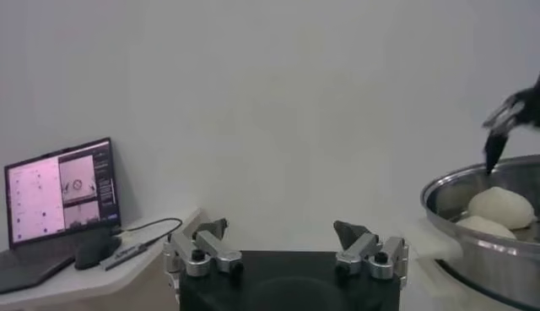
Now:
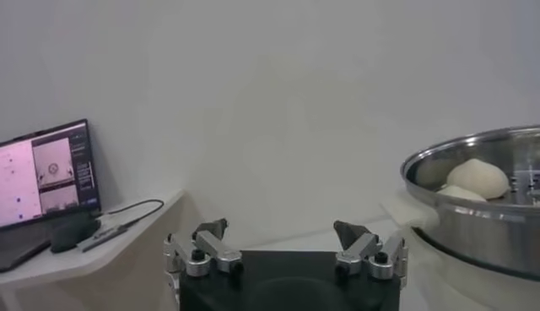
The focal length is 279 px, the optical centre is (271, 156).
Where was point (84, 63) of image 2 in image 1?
[110, 85]
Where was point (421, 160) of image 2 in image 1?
[441, 187]
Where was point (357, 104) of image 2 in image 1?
[373, 125]
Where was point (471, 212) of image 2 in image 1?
[494, 247]
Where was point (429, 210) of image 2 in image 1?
[451, 242]
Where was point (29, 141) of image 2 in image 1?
[56, 158]
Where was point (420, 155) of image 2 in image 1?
[440, 182]
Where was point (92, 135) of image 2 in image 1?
[114, 153]
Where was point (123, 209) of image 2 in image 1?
[143, 226]
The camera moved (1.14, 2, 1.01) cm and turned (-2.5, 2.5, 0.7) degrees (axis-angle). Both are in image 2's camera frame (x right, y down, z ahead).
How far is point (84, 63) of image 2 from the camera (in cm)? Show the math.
In image 1: (110, 85)
Lens distortion: small
Without the rotation = (110, 85) rotated by (2.5, -2.5, -0.7) degrees = (90, 72)
Parallax in y = 72 − 63 = 9 px, too small to triangulate
Estimated depth ≈ 73.4 cm
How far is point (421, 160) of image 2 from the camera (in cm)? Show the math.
In image 1: (441, 187)
Lens distortion: small
Without the rotation = (441, 187) rotated by (2.5, -2.5, -0.7) degrees = (424, 172)
Parallax in y = 172 − 160 = 12 px
Pixels from centre = 172 − 156 = 16 px
Depth = (focal length × move down − pixels from centre × move ahead) ÷ parallax = (279 × 2 − 16 × 1.01) ÷ 12 = (558 − 16.16) ÷ 12 = 541.84 ÷ 12 = 45.2 cm
